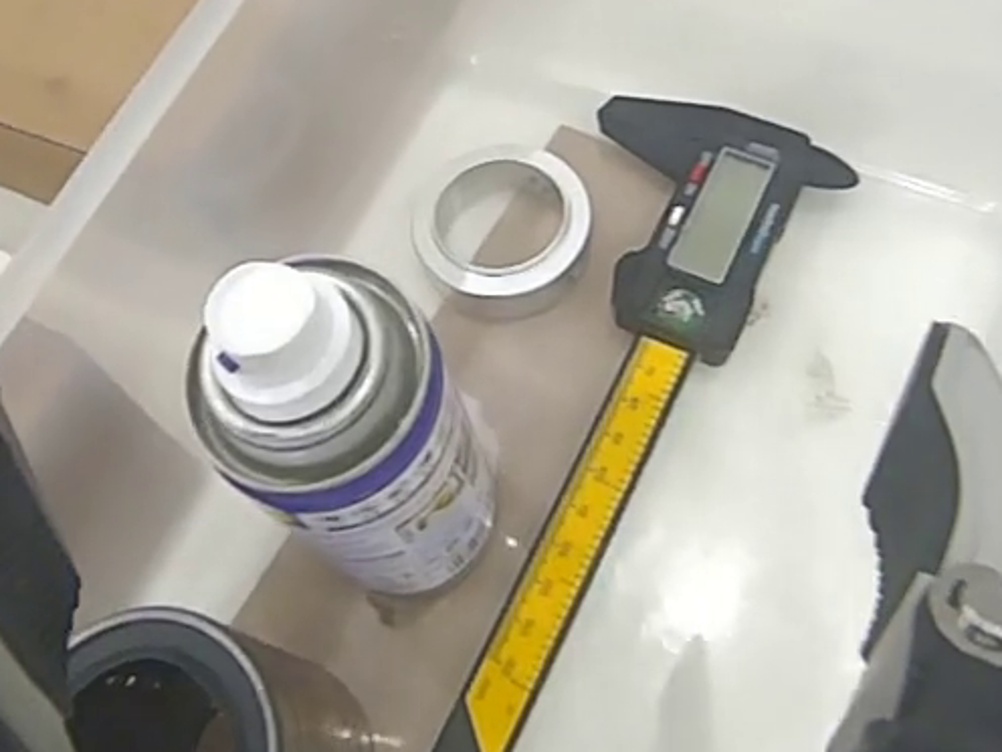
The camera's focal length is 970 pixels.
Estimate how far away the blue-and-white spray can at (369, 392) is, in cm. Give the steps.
Real size ≈ 4.1 cm
Edge pixels: (271, 514), (427, 323)
Size in pixels = √((427 − 271)² + (514 − 323)²) = 247 px
Depth = focal length × real size / size in pixels = 970 × 4.1 / 247 = 16.1 cm
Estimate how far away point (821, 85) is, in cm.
26.4
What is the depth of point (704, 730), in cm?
21.2
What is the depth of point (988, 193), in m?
0.259
